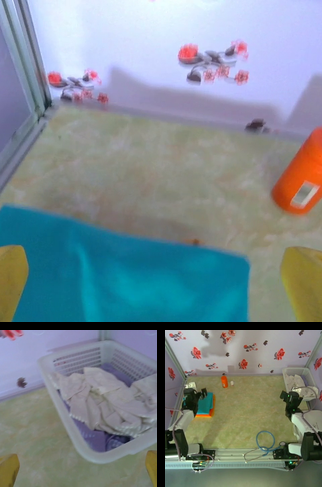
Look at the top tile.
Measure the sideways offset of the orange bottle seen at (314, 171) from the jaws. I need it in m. 0.17 m right, more or less.
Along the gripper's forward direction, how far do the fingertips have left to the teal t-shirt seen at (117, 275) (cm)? The teal t-shirt seen at (117, 275) is 7 cm ahead.
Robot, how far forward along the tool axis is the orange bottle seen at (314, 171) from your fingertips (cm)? The orange bottle seen at (314, 171): 18 cm.
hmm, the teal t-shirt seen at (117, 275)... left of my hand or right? Should be left.
